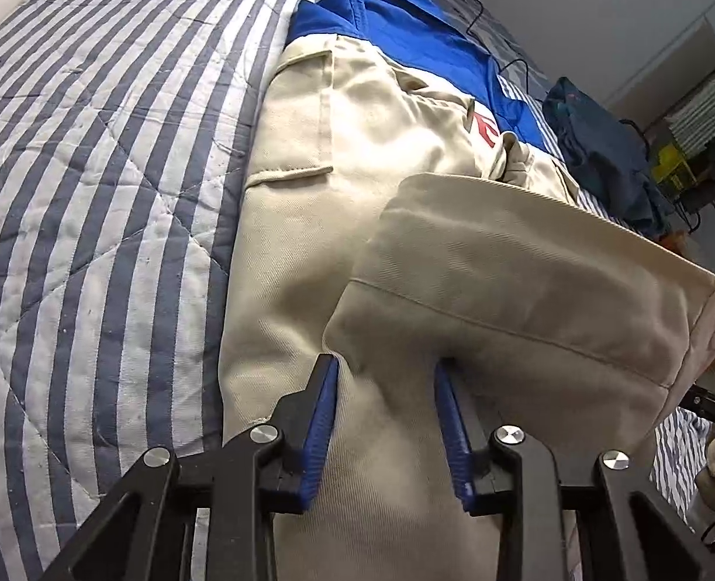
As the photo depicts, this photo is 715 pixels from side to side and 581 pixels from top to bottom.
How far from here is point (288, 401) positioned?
93 millimetres

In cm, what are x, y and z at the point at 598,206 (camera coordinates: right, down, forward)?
(33.8, -11.7, 41.5)

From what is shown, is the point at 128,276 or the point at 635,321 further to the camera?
the point at 128,276

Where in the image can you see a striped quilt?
(62, 169)

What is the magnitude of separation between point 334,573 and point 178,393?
87 millimetres

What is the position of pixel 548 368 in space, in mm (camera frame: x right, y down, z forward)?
(57, 24, 95)

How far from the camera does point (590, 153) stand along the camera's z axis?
0.402 m

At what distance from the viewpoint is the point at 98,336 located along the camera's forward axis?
0.386 feet

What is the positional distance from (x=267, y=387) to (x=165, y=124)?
0.163 meters

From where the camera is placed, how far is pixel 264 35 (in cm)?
25.6

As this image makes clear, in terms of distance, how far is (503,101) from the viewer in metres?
0.311

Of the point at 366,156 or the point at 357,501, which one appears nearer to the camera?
the point at 357,501

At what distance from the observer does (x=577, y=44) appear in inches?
54.27

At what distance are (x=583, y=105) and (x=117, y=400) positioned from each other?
0.666 metres

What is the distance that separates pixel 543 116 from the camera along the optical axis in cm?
51.7

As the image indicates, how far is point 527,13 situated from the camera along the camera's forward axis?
1.249 m

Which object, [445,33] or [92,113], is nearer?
[92,113]

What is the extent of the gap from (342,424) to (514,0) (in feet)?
6.373
